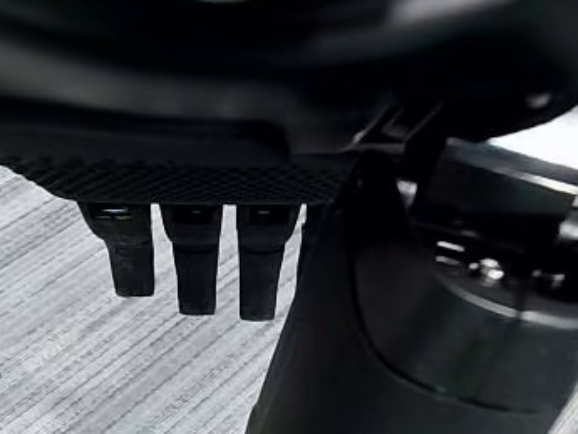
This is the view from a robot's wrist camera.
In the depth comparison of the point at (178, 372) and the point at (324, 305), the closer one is the point at (324, 305).
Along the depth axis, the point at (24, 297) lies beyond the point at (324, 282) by 19.2 in.
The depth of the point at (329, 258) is 2.7 in.
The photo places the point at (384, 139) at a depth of 2.6 in.
